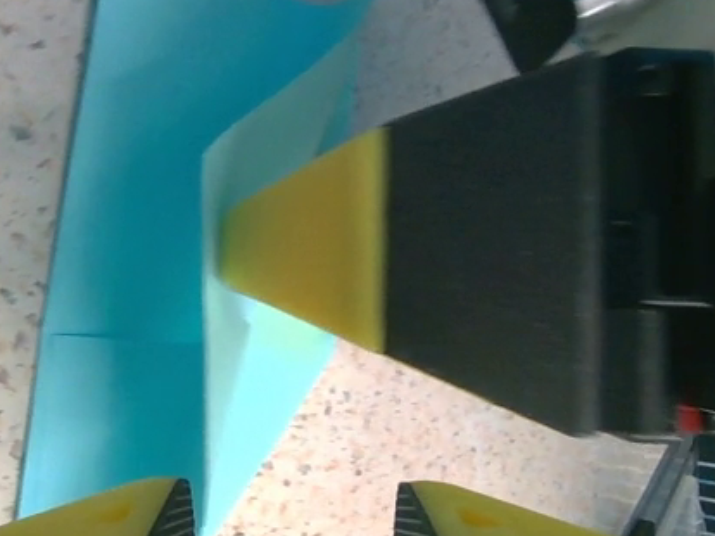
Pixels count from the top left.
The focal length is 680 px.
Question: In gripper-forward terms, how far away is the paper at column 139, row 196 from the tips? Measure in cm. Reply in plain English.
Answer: The approach-axis offset between the TCP and the paper at column 139, row 196 is 7.0 centimeters.

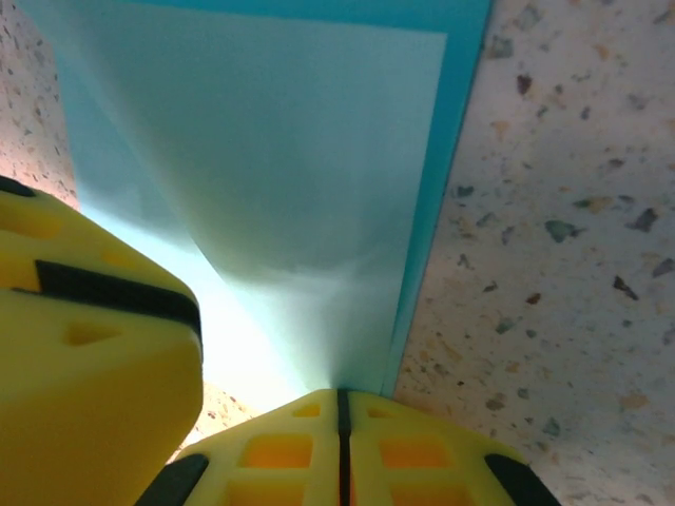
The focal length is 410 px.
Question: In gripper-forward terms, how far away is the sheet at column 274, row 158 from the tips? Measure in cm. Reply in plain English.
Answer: The approach-axis offset between the TCP and the sheet at column 274, row 158 is 1.0 centimeters.

